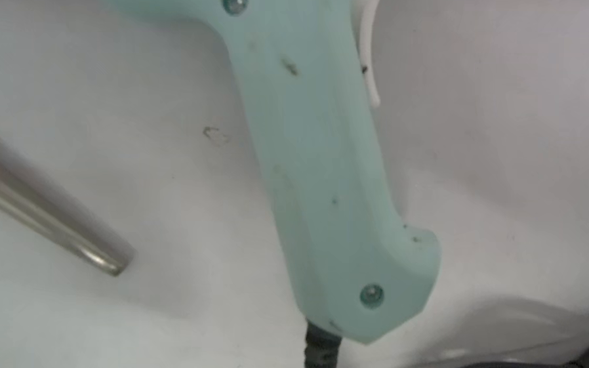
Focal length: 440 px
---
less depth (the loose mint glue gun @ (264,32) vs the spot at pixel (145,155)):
loose mint glue gun @ (264,32)
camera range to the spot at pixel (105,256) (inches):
5
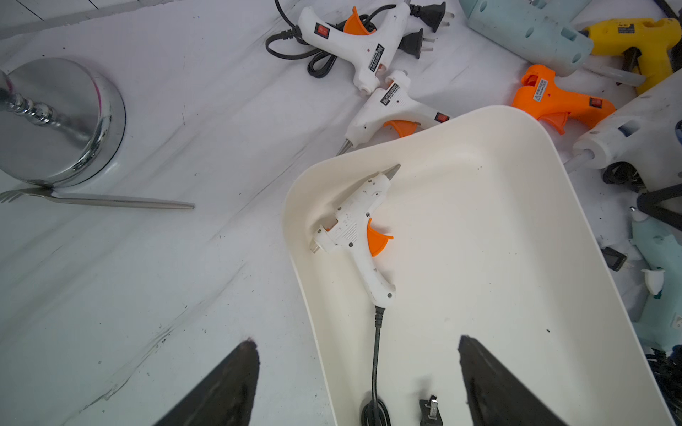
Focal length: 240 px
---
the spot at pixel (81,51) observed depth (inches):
12
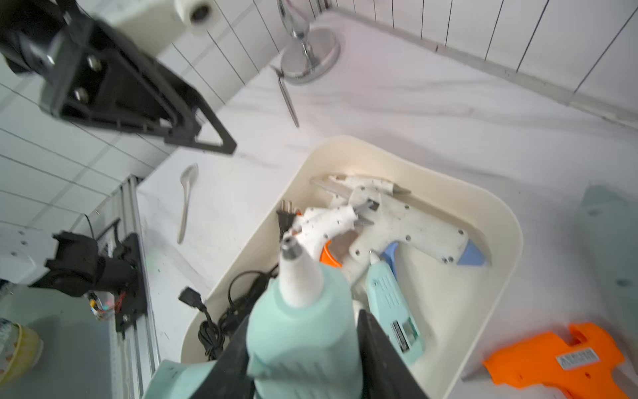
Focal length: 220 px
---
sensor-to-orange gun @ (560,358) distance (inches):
8
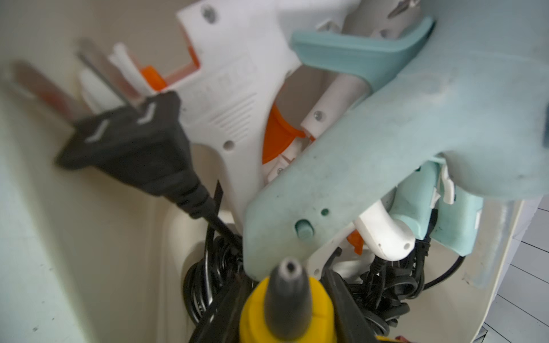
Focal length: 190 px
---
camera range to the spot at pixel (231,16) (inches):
2
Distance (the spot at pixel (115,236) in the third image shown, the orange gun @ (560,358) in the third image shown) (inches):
33
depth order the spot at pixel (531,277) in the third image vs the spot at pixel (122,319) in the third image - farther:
spot at pixel (122,319) in the third image
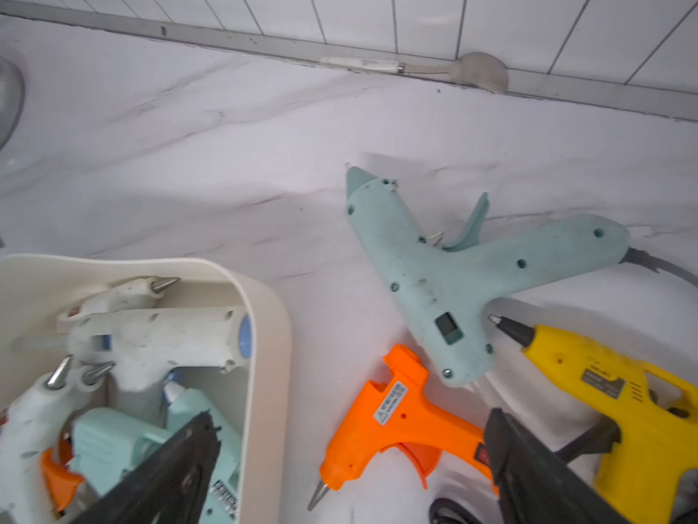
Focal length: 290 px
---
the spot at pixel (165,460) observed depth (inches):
3
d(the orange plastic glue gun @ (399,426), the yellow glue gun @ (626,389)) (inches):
5
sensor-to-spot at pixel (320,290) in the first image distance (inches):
4
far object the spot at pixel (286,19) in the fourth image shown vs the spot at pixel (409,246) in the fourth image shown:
spot at pixel (409,246) in the fourth image shown
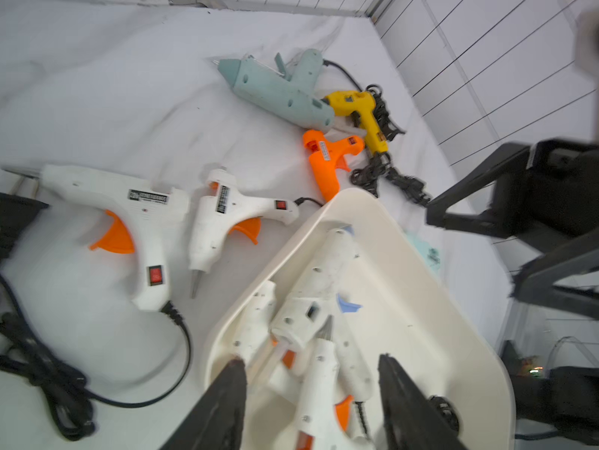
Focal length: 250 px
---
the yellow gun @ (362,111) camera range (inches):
17
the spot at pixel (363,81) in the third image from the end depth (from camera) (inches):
3
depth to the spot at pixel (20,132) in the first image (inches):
5
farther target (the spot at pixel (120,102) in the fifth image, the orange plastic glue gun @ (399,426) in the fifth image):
spot at pixel (120,102) in the fifth image
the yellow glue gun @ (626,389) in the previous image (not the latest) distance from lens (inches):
7
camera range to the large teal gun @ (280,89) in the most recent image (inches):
13
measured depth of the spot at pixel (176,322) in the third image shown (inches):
16
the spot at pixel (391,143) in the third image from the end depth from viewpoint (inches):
3
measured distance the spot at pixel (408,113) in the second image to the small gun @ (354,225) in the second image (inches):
5
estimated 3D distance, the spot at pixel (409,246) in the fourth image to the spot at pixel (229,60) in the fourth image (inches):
6
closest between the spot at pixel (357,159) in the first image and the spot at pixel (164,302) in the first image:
spot at pixel (357,159) in the first image
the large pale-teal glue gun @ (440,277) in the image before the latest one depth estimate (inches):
7
